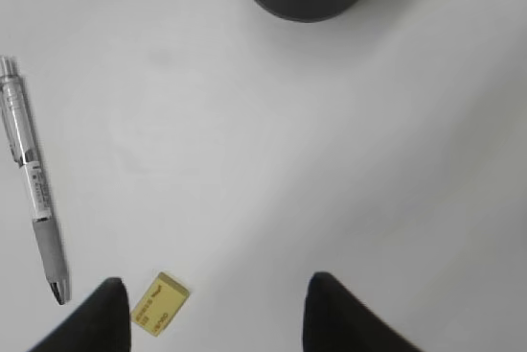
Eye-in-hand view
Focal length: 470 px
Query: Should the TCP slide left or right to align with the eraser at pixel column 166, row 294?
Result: Left.
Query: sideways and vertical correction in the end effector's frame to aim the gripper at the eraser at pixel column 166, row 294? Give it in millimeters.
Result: 28 mm to the left; 86 mm down.
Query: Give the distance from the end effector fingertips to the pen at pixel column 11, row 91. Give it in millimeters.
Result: 210 mm.
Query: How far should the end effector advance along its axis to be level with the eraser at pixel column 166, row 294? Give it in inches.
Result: 5.3 in.
